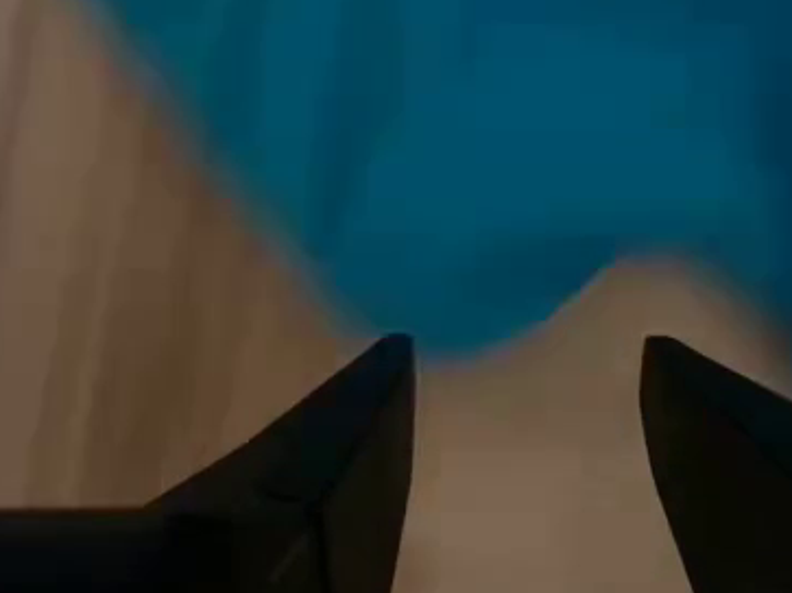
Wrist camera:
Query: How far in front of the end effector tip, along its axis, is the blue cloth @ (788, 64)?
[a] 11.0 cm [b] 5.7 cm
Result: [b]
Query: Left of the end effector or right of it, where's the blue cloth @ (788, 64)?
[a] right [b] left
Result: [a]
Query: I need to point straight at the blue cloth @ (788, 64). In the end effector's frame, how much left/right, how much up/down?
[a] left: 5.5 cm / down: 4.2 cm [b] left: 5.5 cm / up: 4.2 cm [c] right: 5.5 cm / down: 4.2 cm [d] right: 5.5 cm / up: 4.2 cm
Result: [d]
